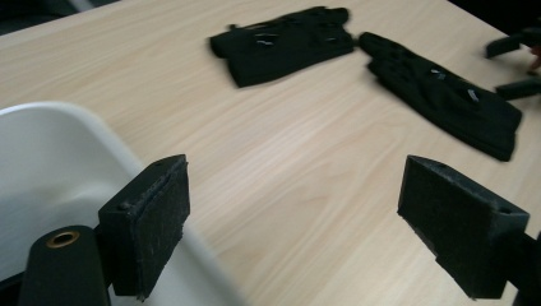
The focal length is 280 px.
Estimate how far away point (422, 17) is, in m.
0.447
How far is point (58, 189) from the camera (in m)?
0.201
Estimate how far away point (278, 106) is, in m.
0.304
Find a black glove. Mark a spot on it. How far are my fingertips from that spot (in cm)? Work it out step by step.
Where the fingertips would meet: at (294, 171), depth ≈ 11.4 cm
Black glove: at (466, 110), depth ≈ 32.3 cm
Ahead = object depth − fingertip depth = 32.3 − 11.4 = 20.9 cm
Right of the fingertips ≈ 22.1 cm
Down from the fingertips ≈ -5.8 cm
Straight-line distance = √(ahead² + right² + down²) = √(20.9² + 22.1² + (-5.8)²) = 31.0 cm
